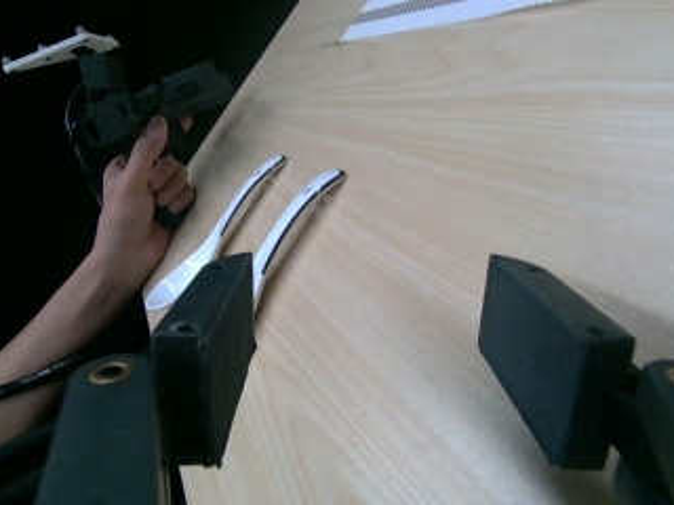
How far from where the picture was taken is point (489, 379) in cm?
12.9

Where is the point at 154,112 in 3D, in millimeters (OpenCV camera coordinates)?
(-139, -107, 343)

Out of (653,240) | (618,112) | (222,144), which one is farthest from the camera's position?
(222,144)

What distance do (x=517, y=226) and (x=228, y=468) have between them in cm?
15.1

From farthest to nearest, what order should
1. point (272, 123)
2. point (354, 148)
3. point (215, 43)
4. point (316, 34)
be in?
point (215, 43)
point (316, 34)
point (272, 123)
point (354, 148)

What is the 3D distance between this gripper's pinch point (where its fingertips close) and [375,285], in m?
0.071

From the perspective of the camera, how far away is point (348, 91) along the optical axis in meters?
0.293

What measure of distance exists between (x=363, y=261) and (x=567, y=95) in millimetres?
97

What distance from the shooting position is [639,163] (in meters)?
0.129

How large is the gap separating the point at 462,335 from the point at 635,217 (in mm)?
57

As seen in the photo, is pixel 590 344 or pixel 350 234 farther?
pixel 350 234

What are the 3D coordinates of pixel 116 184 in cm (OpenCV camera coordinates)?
(-18.2, -5.7, 37.2)

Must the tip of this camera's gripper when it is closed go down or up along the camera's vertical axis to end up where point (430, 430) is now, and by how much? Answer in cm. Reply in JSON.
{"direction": "down", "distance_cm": 4.5}

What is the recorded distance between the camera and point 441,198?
0.592ft

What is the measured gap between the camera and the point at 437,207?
0.591ft

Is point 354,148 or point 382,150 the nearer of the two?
point 382,150

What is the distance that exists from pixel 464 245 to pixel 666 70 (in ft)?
0.254

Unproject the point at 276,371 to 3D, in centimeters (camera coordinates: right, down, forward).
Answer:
(-2.7, 5.3, 20.2)

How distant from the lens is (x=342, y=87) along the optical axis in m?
0.304

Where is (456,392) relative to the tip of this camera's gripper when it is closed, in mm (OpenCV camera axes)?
(29, 35, 22)

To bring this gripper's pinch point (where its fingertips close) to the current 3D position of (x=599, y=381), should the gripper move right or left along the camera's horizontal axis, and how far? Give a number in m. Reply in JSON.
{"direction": "right", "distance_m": 0.033}

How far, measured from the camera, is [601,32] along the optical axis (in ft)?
0.534

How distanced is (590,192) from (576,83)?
49 millimetres

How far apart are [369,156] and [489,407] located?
0.475 feet

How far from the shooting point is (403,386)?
5.88 inches

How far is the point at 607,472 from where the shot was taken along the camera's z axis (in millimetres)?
81

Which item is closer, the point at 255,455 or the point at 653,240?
the point at 653,240
